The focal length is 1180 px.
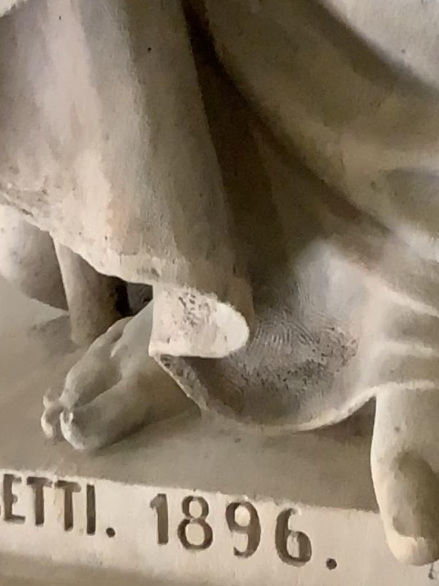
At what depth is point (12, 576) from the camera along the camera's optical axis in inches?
50.0

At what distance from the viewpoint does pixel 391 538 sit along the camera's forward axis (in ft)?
3.30

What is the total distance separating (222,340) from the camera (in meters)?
1.12

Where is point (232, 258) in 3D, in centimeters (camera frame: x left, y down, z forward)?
(-1, -3, 109)

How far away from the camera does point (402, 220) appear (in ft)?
3.63

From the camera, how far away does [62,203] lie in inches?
44.0

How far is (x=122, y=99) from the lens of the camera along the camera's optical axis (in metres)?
1.02

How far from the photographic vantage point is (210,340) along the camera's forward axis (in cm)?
112

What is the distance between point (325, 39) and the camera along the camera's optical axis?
113 centimetres

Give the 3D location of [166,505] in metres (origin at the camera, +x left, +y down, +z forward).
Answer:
(0.05, 0.22, 1.19)

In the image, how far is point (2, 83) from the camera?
113 centimetres
